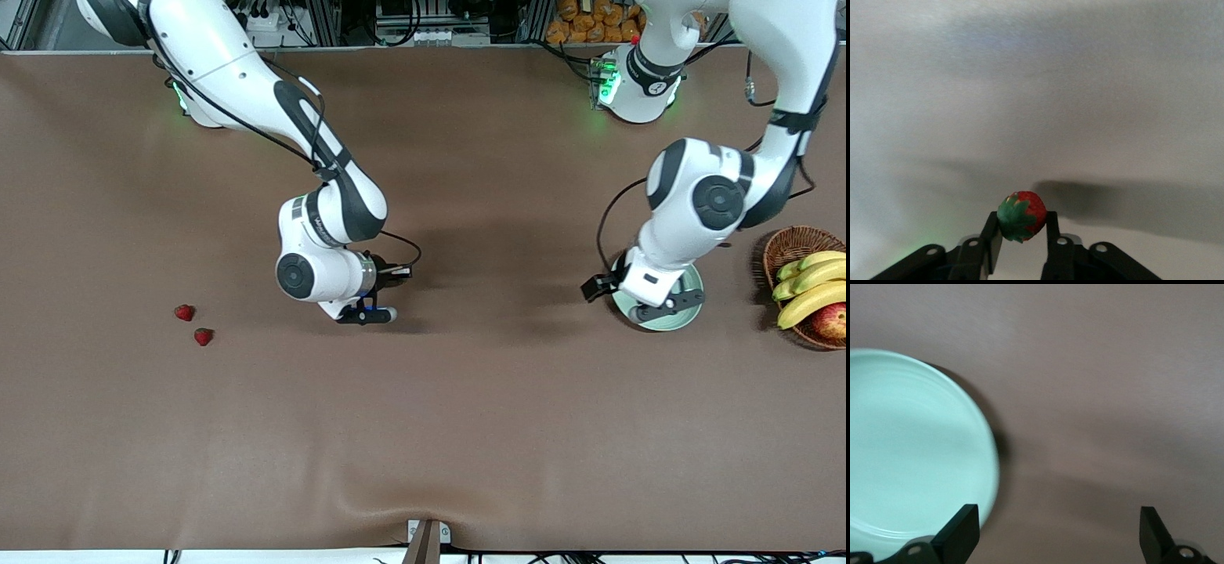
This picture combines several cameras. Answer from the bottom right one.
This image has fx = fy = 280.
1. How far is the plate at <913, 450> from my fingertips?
It measures 17.5 cm.
